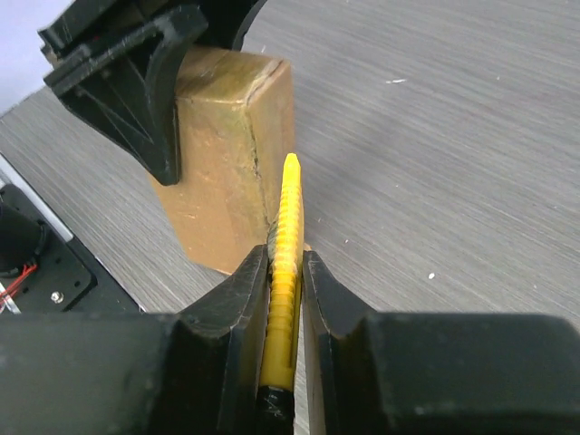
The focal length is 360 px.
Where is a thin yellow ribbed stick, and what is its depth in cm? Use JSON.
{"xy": [281, 343], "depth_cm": 9.9}
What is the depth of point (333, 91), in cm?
42.8
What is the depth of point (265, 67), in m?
0.194
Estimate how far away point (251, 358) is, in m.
0.076
